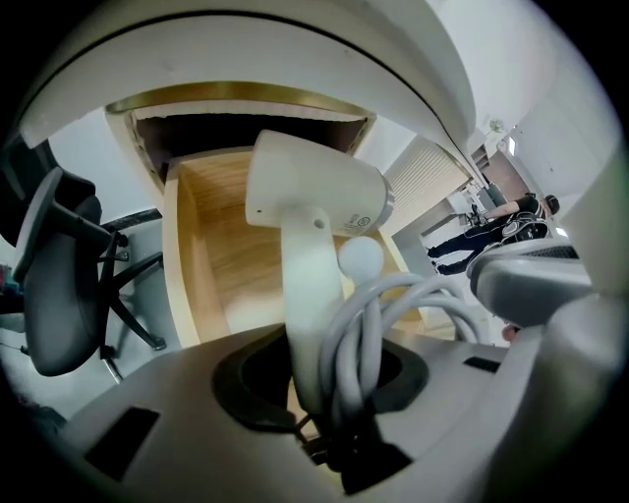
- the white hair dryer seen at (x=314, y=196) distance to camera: 90 millimetres.
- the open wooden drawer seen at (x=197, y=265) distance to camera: 124 millimetres.
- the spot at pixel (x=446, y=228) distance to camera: 1719 millimetres.
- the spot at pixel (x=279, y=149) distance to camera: 76 millimetres.
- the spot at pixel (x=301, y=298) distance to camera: 72 millimetres.
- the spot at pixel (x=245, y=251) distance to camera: 202 millimetres.
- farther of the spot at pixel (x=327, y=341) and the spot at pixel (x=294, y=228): The spot at pixel (x=294, y=228).
